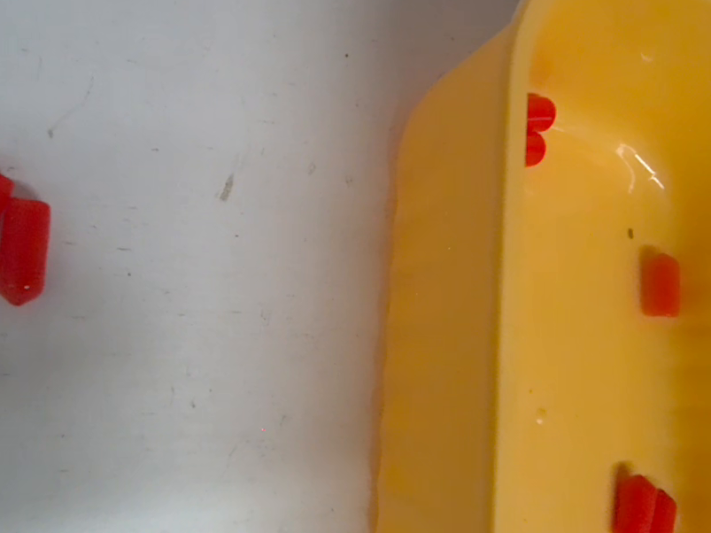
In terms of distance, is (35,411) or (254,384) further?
(254,384)

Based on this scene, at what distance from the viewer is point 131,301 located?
15.6 cm

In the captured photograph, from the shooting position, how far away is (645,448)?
0.823ft

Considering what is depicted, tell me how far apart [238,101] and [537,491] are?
0.16m

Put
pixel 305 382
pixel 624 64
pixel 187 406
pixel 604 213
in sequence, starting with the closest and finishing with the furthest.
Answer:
pixel 187 406 < pixel 305 382 < pixel 624 64 < pixel 604 213

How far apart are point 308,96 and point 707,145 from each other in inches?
6.03

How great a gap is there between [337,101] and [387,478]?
0.11 meters

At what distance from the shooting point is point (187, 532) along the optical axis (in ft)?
0.51

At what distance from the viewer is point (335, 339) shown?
0.19m

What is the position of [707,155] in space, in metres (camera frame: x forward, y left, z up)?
(0.249, -0.129, 0.038)

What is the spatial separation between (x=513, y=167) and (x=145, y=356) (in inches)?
4.05

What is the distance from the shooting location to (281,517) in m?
0.17

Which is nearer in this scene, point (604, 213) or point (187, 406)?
point (187, 406)

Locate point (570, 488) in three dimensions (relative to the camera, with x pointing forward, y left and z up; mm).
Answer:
(228, -76, -76)

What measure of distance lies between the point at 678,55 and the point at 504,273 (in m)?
0.12

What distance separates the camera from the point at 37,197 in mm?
146

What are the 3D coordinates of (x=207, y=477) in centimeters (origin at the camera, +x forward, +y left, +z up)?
(16.1, 4.2, -5.6)

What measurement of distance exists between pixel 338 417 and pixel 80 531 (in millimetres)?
81

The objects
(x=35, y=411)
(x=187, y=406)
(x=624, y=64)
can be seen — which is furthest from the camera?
(x=624, y=64)

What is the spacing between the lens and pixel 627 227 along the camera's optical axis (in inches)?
10.21

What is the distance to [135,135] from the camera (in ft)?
0.53

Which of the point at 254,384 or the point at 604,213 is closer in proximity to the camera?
the point at 254,384

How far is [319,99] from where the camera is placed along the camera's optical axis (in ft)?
0.64
